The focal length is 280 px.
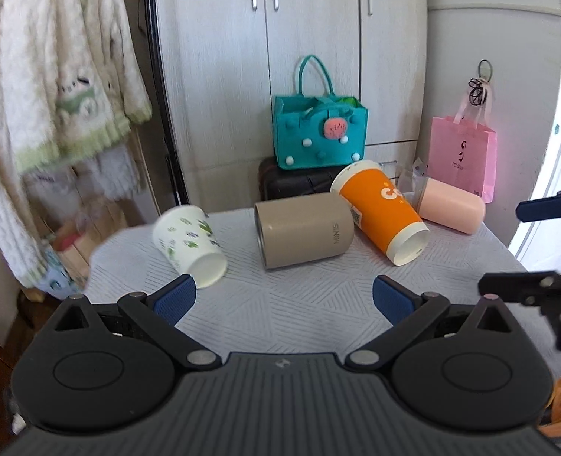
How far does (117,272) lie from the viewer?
31.2cm

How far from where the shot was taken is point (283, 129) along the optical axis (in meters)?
0.766

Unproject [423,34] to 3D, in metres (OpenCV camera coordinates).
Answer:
(0.600, -0.798, 0.829)

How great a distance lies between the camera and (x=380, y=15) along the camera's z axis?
759mm

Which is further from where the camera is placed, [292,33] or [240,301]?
[292,33]

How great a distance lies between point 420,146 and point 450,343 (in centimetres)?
129.4

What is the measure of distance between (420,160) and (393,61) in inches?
18.32

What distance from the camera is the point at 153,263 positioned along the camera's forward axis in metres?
0.326

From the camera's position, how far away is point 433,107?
988 mm

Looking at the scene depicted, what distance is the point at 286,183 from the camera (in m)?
0.850

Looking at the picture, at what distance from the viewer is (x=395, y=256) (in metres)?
0.296

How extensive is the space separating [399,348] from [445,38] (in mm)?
1239

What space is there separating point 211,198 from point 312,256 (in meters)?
0.813

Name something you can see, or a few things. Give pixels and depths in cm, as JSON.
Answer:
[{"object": "pink cup", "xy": [451, 210], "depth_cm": 34.1}, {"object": "white cup", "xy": [189, 243], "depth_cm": 27.9}, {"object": "orange cup", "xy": [384, 211], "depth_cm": 30.7}, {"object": "grey-white patterned cloth", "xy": [296, 299], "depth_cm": 28.4}, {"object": "tan cup", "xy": [303, 233], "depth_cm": 28.4}]

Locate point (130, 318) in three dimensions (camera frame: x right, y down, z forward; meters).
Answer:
(-0.048, 0.030, 0.076)

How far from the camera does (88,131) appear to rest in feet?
1.637

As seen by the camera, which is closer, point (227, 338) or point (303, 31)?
point (227, 338)

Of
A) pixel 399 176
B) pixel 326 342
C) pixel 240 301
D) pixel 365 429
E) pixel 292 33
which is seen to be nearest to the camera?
pixel 365 429
